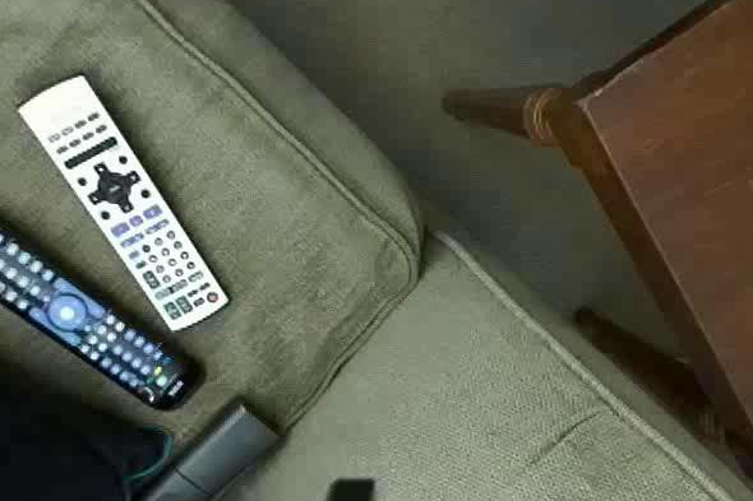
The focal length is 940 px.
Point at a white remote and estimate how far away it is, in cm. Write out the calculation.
Pixel: (67, 117)
Opposite edges: (48, 90), (203, 319)
Apparent size = √((203 - 48)² + (319 - 90)²) = 277 px
Physical size ≈ 19.1 cm
Distance = focal length · physical size / apparent size = 940 · 19.1 / 277 = 64.8 cm
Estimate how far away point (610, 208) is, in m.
0.697
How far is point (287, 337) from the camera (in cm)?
75.8
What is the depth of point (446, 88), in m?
1.152
